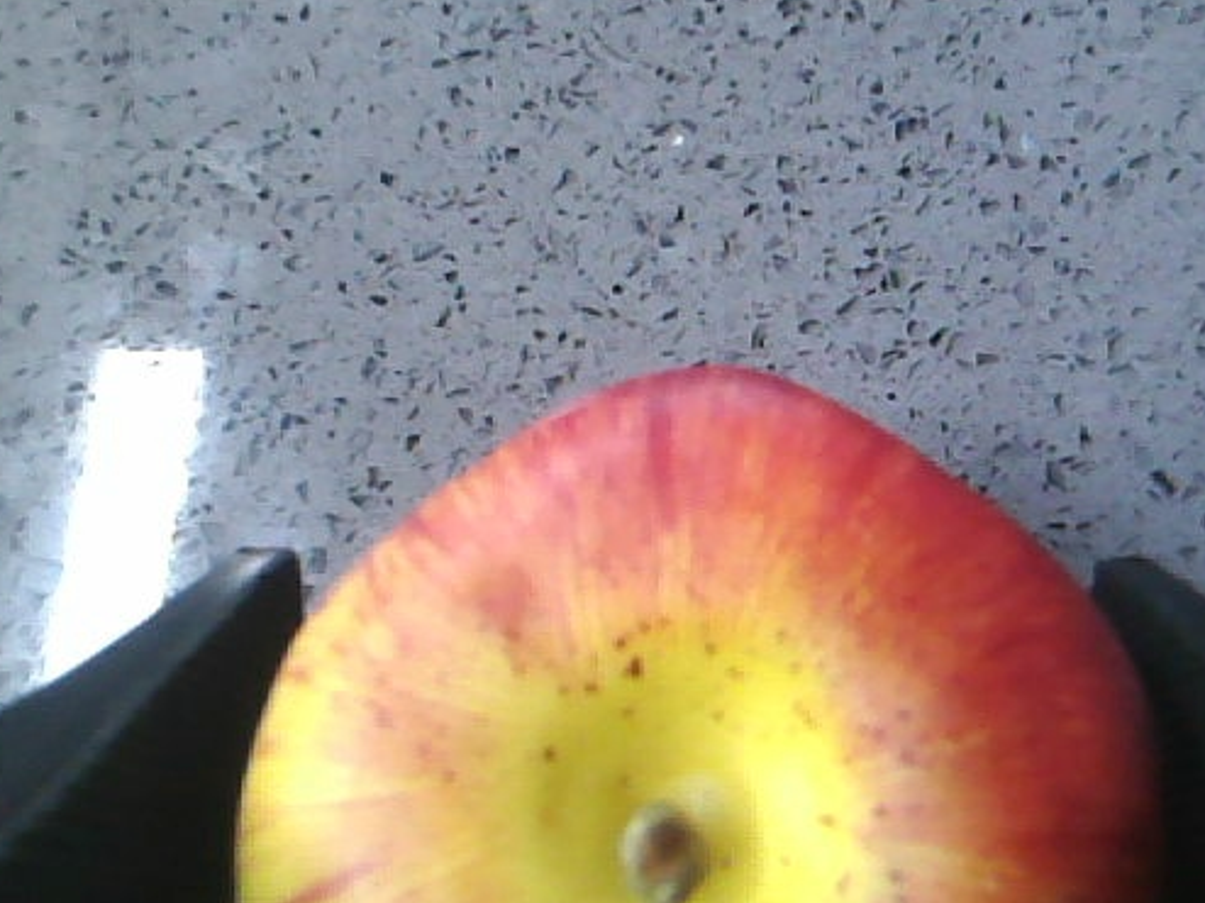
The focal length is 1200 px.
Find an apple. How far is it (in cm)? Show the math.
Location: (701, 684)
Opposite edges: (284, 665), (1128, 665)
Apparent size = 1128 - 284 = 844 px
Real size ~ 6.1 cm
Distance = focal length * real size / apparent size = 1200 * 6.1 / 844 = 8.7 cm
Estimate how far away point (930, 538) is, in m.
0.084
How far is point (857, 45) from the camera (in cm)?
16.2
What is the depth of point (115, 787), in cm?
8.1
